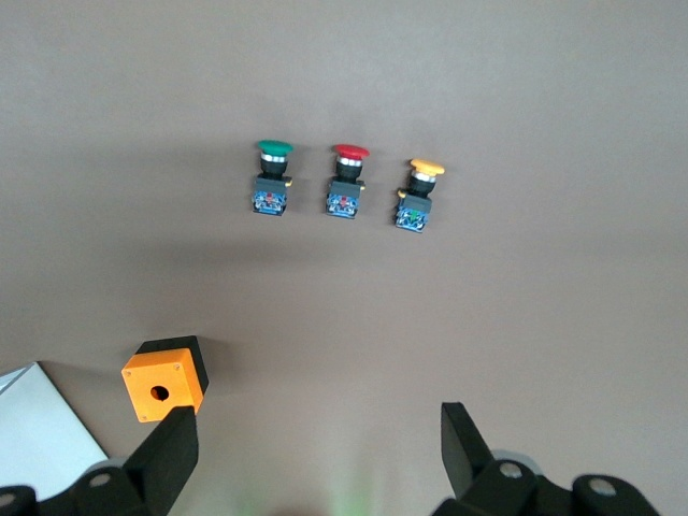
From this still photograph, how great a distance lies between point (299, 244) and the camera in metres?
0.507

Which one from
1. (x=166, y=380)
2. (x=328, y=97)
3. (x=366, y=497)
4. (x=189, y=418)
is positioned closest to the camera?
(x=189, y=418)

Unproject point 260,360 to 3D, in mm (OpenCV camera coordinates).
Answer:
(-115, 135, 558)

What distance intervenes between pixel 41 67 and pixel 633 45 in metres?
0.631

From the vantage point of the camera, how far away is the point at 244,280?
20.44 inches

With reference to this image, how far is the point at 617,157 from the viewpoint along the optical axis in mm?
490

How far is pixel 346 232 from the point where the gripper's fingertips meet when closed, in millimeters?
354

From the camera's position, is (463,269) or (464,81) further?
(463,269)

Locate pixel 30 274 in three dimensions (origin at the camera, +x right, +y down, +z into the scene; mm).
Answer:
(-384, 18, 501)

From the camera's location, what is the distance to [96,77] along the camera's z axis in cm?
43.4

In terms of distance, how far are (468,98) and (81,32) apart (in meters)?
0.410

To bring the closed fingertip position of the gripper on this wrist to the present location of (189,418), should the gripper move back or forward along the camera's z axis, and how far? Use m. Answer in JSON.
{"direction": "back", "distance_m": 0.018}

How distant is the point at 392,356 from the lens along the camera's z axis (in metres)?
0.567

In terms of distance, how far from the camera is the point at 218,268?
0.512 meters

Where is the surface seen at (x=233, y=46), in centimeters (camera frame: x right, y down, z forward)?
(-11.8, -22.2, 43.1)

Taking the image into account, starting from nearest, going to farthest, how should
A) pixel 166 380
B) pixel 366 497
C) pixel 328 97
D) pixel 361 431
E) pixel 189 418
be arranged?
pixel 189 418
pixel 328 97
pixel 166 380
pixel 361 431
pixel 366 497

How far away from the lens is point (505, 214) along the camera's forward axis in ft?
1.662

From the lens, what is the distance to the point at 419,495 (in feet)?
2.150

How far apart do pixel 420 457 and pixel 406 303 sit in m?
0.261

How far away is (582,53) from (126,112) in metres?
0.500

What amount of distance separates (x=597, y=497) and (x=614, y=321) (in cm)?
56.8

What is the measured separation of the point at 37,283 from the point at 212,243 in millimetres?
223

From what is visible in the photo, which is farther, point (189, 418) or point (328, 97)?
point (328, 97)

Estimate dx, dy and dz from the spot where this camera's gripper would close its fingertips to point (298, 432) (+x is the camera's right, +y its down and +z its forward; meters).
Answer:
(-0.059, 0.191, 0.438)

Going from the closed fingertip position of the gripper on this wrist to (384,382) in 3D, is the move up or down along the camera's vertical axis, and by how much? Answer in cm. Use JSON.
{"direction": "down", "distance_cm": 11.1}

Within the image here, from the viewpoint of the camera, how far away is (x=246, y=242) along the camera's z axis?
1.652 feet

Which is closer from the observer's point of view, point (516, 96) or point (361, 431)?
point (516, 96)
